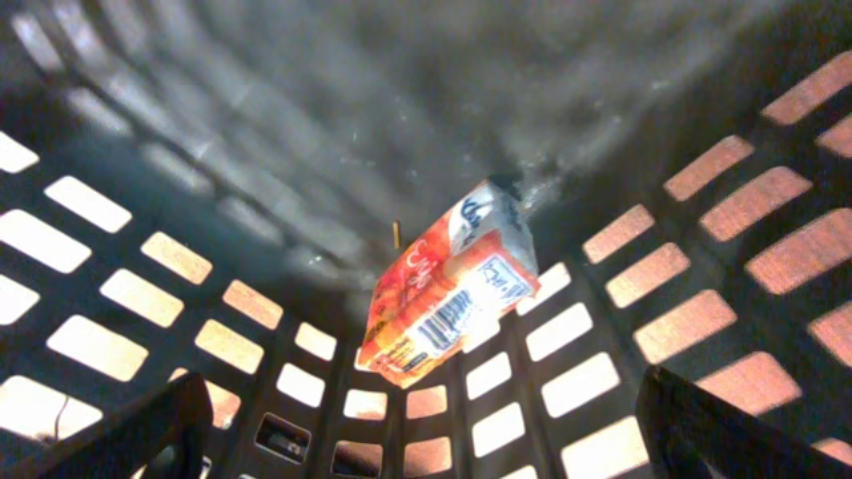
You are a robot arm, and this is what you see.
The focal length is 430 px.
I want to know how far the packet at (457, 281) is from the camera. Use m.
Approx. 0.147 m
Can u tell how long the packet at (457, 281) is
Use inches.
Approx. 3.3 in
